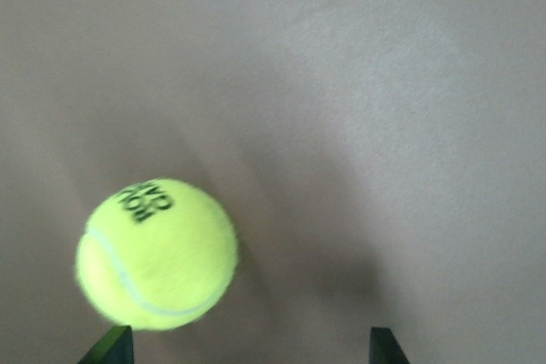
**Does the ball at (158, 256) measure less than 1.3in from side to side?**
no

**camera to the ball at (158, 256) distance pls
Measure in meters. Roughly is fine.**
roughly 0.15m

